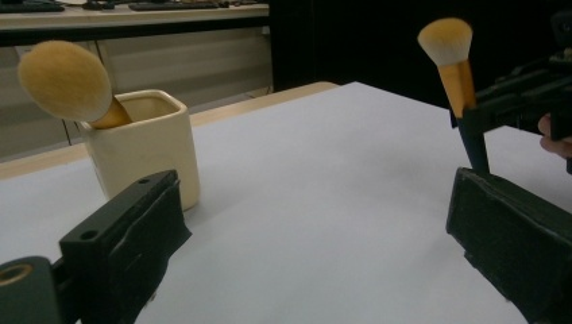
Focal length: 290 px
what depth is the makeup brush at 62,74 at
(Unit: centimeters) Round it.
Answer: Estimated at 17 cm.
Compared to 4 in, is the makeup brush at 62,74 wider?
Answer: No.
